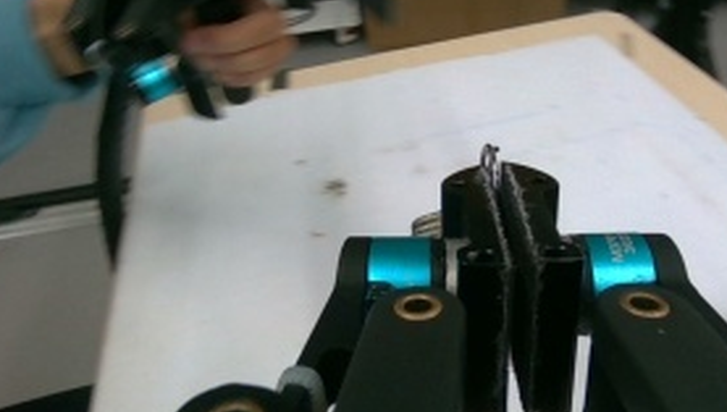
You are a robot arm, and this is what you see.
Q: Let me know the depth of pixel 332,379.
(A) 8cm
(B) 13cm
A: A
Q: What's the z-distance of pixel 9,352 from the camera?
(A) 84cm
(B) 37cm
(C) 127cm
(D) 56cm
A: C
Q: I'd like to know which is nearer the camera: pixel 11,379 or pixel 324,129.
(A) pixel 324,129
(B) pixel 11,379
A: A
